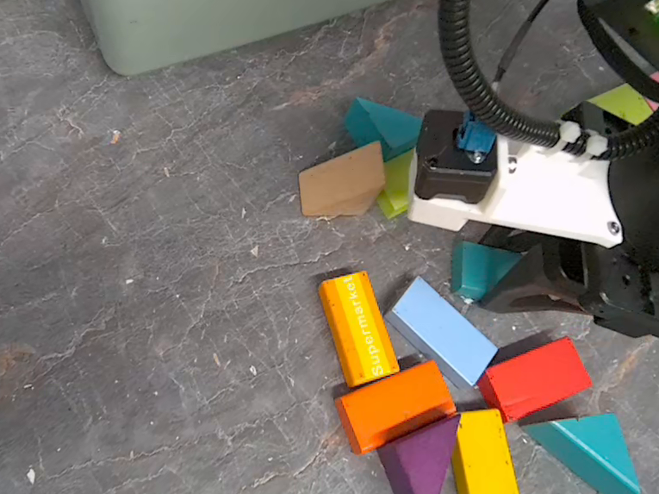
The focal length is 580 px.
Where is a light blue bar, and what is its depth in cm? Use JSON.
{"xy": [438, 332], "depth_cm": 33.4}
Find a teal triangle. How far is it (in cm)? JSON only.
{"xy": [582, 454], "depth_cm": 31.1}
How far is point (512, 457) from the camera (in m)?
0.33
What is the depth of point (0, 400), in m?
0.31
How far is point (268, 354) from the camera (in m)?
0.33
